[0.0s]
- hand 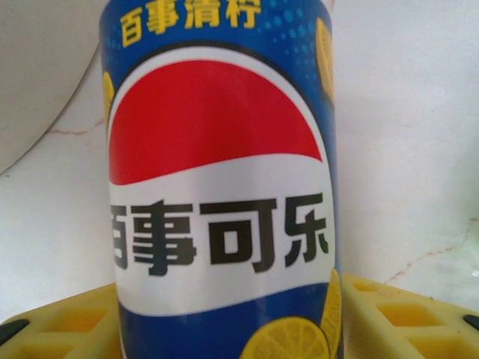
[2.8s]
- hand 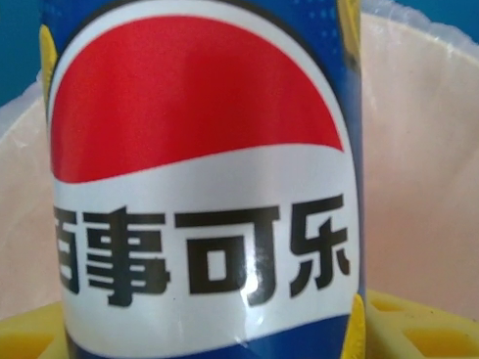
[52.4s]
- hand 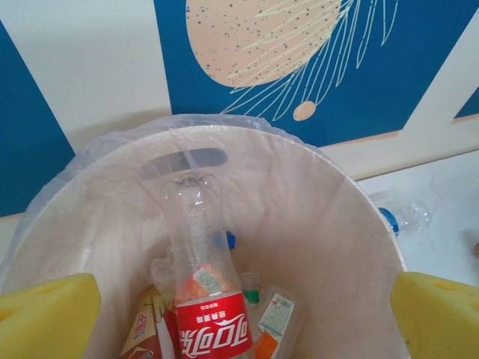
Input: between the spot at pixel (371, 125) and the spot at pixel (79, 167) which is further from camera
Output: Of the two, the spot at pixel (371, 125) and the spot at pixel (79, 167), the farther is the spot at pixel (371, 125).
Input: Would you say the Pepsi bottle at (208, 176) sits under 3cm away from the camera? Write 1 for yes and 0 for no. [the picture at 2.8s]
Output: 0
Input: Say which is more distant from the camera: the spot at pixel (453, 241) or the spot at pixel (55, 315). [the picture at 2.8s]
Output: Of the spot at pixel (453, 241) and the spot at pixel (55, 315), the more distant from the viewpoint is the spot at pixel (453, 241).
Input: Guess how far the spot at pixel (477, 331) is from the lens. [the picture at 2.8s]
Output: The spot at pixel (477, 331) has a depth from the camera of 7.0cm.
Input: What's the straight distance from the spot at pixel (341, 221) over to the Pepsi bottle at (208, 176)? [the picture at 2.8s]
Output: The spot at pixel (341, 221) and the Pepsi bottle at (208, 176) are 2.3cm apart.
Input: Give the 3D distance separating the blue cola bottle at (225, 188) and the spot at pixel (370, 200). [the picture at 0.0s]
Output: As the crow flies, the blue cola bottle at (225, 188) to the spot at pixel (370, 200) is 6.8cm.
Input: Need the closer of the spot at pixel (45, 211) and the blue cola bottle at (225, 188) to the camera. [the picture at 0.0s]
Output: For the spot at pixel (45, 211) versus the blue cola bottle at (225, 188), closer to the camera is the blue cola bottle at (225, 188).
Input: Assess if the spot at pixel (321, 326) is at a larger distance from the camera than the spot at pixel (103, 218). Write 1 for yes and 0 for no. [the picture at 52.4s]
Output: 1
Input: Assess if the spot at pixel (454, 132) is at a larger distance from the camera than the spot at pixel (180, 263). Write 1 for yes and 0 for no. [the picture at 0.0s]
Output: 1
